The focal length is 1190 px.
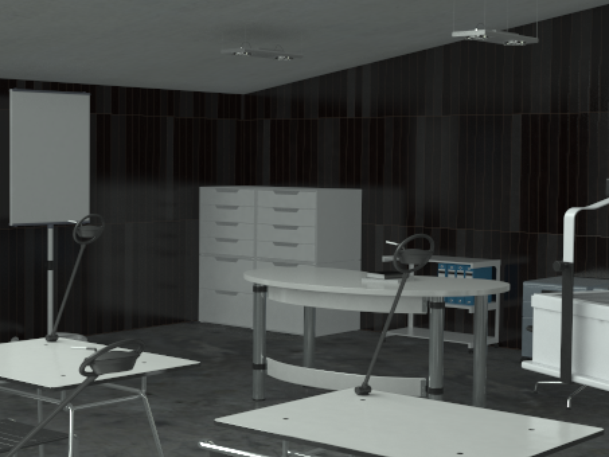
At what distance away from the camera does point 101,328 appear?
9462 millimetres

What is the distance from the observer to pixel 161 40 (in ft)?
26.0

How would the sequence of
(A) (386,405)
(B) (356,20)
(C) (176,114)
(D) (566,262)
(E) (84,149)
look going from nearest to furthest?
(A) (386,405), (D) (566,262), (B) (356,20), (E) (84,149), (C) (176,114)

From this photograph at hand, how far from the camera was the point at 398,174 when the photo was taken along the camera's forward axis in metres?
9.59

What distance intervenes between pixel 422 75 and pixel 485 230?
4.36ft

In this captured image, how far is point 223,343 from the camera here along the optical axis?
9.10m

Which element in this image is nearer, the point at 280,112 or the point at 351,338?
the point at 351,338

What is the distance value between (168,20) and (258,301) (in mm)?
1864

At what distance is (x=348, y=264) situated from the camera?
31.9 feet

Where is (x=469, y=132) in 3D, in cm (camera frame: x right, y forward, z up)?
(126, 915, 73)

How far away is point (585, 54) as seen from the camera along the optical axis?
8536 millimetres

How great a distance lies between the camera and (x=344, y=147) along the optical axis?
9.92 meters

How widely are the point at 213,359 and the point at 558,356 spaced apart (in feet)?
14.2

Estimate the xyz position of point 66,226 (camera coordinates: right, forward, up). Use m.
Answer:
(-1.84, 9.12, 0.02)

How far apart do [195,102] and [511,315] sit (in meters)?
3.22

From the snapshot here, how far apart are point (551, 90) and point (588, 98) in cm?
29

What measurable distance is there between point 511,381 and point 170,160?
364 cm

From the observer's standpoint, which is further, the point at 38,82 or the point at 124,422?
the point at 38,82

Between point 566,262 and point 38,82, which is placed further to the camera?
point 38,82

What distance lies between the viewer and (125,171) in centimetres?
956

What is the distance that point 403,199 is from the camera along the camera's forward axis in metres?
9.57

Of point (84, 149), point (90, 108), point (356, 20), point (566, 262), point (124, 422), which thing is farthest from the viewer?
point (90, 108)

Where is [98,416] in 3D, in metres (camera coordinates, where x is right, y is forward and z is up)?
(-1.13, 6.51, -1.03)
